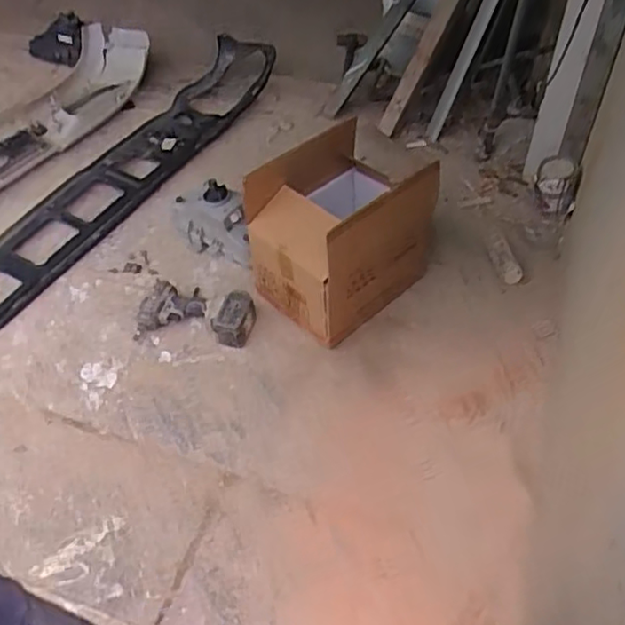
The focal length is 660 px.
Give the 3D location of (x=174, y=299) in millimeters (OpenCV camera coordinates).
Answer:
(-325, -30, 1555)

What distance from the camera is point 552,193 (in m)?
1.725

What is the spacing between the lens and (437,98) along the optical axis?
77.55 inches

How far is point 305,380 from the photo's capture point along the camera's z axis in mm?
1444

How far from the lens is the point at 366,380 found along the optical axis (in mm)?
1450

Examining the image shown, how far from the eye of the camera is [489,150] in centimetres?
193.5

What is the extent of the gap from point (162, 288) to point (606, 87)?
47.77 inches

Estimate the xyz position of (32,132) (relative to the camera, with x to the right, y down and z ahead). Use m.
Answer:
(-0.894, -0.574, 2.110)

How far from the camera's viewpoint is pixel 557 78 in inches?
67.13

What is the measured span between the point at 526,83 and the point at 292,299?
1.170 m

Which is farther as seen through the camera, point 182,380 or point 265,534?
point 182,380

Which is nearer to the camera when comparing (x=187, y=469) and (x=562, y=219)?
(x=187, y=469)

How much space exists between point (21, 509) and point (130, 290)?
578 millimetres

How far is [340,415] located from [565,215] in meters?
0.846

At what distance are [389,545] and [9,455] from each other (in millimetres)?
801

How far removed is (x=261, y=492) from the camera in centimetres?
130.9

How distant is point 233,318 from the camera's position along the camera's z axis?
1.481m

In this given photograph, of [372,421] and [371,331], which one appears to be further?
[371,331]

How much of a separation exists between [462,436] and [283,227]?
23.61 inches

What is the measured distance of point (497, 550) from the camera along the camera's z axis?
1.186m

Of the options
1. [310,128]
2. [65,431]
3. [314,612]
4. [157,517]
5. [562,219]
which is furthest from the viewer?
[310,128]

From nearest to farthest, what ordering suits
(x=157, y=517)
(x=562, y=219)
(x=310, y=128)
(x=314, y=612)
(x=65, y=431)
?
1. (x=314, y=612)
2. (x=157, y=517)
3. (x=65, y=431)
4. (x=562, y=219)
5. (x=310, y=128)

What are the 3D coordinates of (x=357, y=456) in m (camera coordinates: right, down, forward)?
(0.090, 0.291, 1.334)
